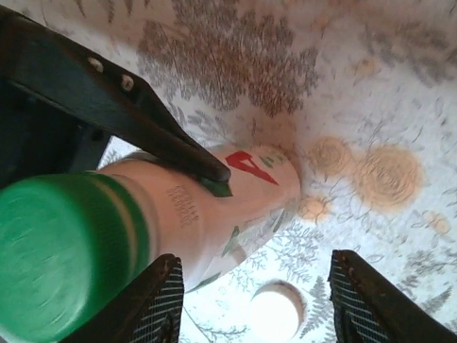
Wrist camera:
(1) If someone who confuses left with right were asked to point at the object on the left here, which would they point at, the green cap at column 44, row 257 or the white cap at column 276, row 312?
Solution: the white cap
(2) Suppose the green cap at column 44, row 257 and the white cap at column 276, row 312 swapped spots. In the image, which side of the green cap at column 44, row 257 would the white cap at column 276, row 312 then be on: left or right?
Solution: left
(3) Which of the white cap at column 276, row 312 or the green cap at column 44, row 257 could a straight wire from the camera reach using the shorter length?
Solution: the green cap
